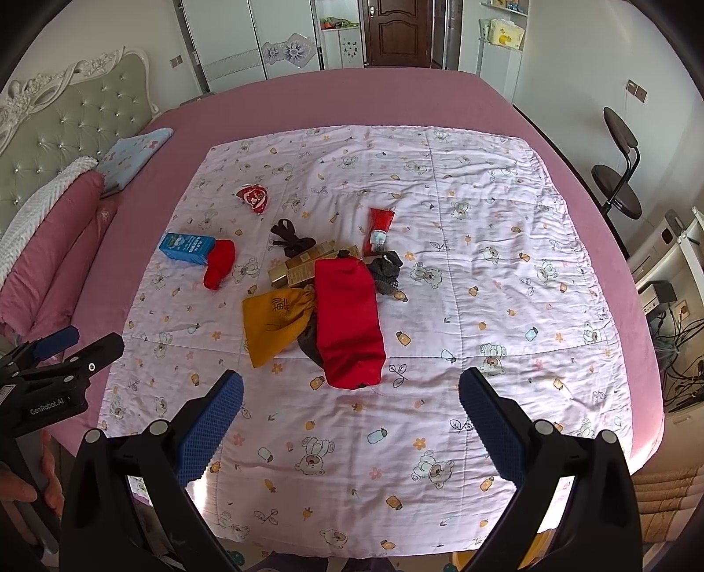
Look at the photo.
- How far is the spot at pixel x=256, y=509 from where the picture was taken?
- Roughly 10.9 in from the viewpoint.
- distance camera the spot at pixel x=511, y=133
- Estimated at 27.6 in.
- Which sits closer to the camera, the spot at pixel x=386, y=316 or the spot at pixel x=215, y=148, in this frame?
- I'd say the spot at pixel x=386, y=316.
